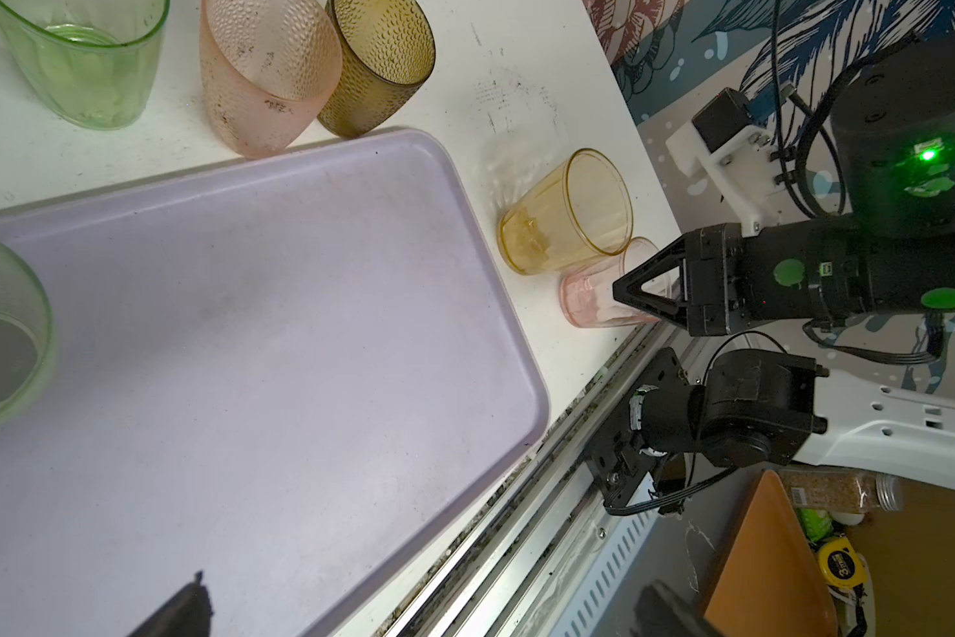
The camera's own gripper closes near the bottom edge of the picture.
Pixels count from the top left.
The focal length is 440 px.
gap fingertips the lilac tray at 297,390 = 21 cm.
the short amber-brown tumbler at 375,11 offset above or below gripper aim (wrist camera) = 15 cm up.
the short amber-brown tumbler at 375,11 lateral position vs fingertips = 3 cm left.
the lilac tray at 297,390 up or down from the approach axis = Down.
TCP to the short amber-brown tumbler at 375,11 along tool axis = 30 cm.
